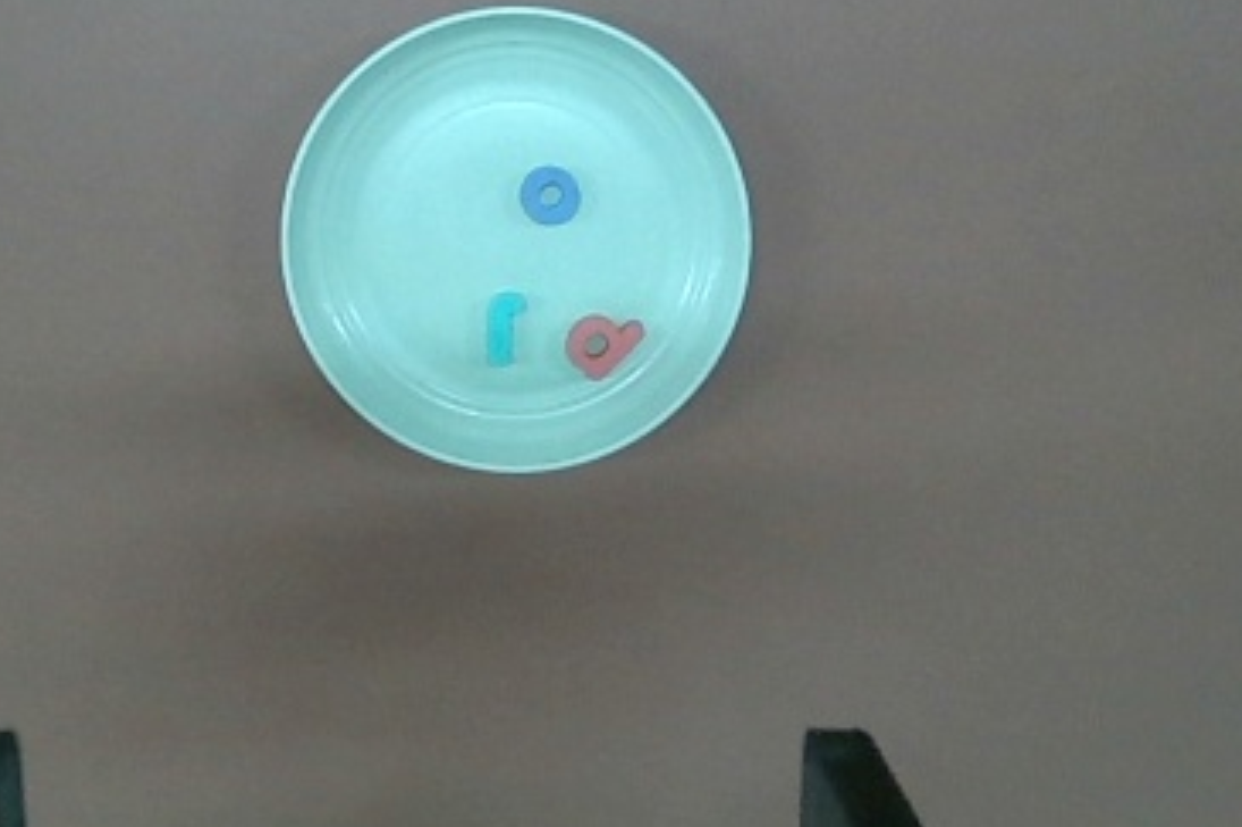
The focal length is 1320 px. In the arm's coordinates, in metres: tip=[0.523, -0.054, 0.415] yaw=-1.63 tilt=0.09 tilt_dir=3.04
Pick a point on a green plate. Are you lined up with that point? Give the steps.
Green plate: pixel (515, 243)
Where the gripper would land: (480, 229)
Error right in the picture ≈ 0.014 m
Error up in the picture ≈ -0.006 m
Picture right, in the arm's axes = (cos(yaw), sin(yaw)) = (cos(-1.63), sin(-1.63)) = (-0.059, -0.998)
Picture up, in the arm's axes = (-sin(yaw), cos(yaw)) = (0.998, -0.059)
Move = error right × picture right + error up × picture up = 0.014 × (-0.059, -0.998) + (-0.006) × (0.998, -0.059) = (-0.007, -0.014) m
Target = tip + move = (0.523, -0.054) + (-0.007, -0.014) = (0.516, -0.068) m
Distance to move = √((-0.007)² + (-0.014)²) = 0.016 m
Lined up (within 0.02 m)? 0.016 < 0.02, so yes
